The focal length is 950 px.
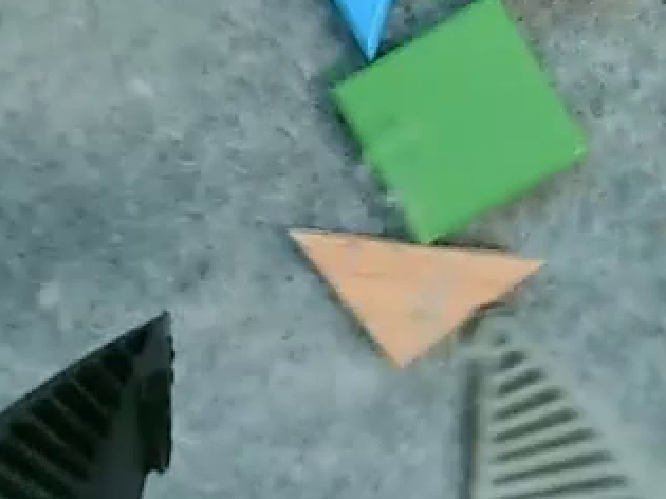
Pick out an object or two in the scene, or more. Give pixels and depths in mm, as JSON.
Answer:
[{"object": "green square", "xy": [459, 117], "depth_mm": 190}, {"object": "tan triangle", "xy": [411, 290], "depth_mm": 194}]

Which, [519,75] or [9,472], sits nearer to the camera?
[9,472]

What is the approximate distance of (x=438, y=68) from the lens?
190 mm

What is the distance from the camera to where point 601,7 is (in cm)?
19.5

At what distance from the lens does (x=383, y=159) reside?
7.54 inches

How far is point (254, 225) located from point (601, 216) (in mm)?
69

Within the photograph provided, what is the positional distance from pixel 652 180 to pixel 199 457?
4.30 inches

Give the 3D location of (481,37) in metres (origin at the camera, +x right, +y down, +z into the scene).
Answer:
(0.028, -0.041, 0.189)

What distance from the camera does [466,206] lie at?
19.1cm

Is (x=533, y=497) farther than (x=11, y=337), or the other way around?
(x=11, y=337)

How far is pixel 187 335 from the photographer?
208 millimetres

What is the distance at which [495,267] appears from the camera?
0.631 feet

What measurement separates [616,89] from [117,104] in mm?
102

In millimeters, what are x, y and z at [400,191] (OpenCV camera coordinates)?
(13, -12, 192)

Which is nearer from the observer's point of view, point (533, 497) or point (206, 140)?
point (533, 497)

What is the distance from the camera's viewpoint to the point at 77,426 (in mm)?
106

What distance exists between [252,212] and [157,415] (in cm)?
8.8

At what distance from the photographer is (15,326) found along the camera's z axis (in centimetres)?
21.0
